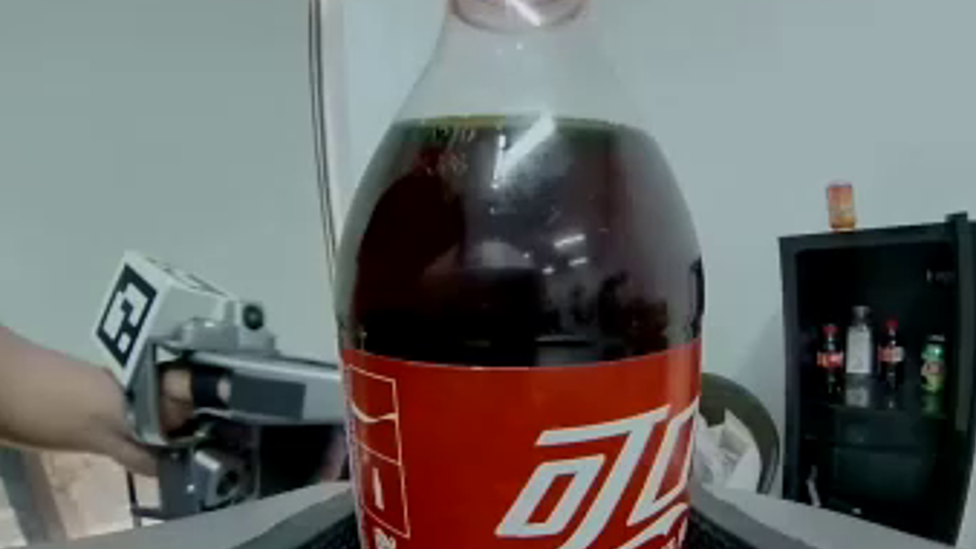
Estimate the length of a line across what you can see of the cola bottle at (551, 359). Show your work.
True span ≈ 6.7 cm
Endpoints: (346, 379), (697, 346)
Span in pixels = √((697 − 346)² + (379 − 346)²) = 353 px
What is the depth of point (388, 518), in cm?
7.5
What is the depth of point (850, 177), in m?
0.993
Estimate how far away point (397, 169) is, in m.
0.079
